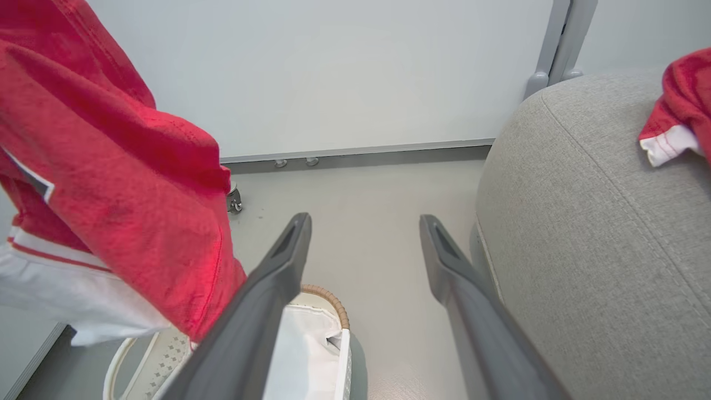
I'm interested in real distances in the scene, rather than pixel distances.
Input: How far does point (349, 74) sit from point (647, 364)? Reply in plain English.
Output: It's about 60.6 centimeters.
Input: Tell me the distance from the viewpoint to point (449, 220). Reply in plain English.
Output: Its depth is about 61.2 centimeters.
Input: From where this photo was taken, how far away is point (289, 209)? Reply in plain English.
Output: About 71.9 centimeters from the camera.
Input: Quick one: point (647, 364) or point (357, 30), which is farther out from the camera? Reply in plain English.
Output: That's point (357, 30).
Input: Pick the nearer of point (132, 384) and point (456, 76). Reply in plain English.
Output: Point (132, 384), by the look of it.
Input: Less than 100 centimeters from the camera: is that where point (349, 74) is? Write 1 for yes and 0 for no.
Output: 1
